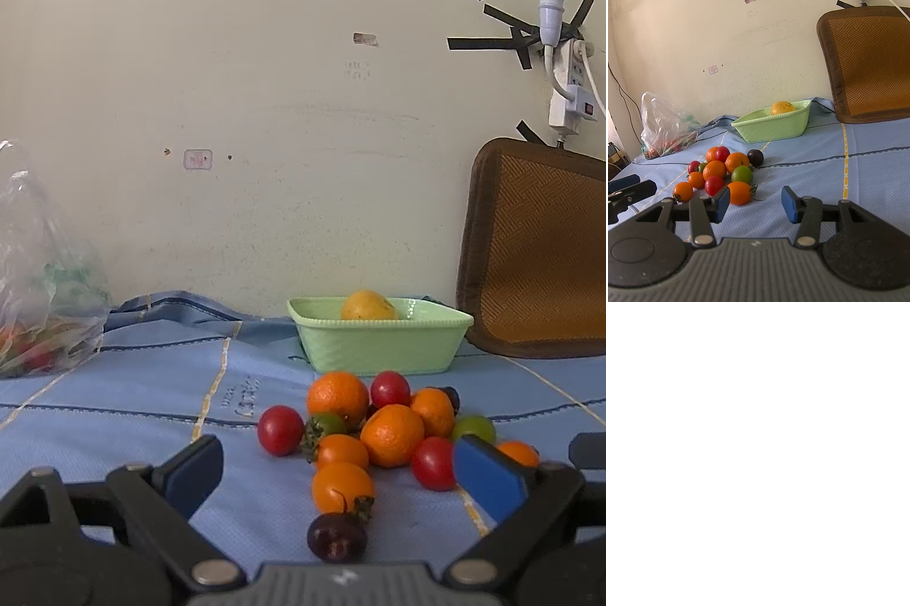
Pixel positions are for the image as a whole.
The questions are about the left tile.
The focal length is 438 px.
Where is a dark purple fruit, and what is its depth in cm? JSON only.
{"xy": [337, 536], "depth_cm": 17.1}
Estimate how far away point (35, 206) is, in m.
0.33
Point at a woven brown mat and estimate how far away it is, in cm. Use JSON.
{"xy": [557, 254], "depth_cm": 57.7}
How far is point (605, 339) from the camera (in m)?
0.51
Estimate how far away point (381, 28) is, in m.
0.46
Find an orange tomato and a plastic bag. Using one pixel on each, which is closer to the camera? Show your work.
Orange tomato: pixel (343, 486), depth ≈ 19.8 cm
Plastic bag: pixel (0, 289), depth ≈ 32.1 cm
Compare the depths: 19.8 < 32.1
Answer: orange tomato
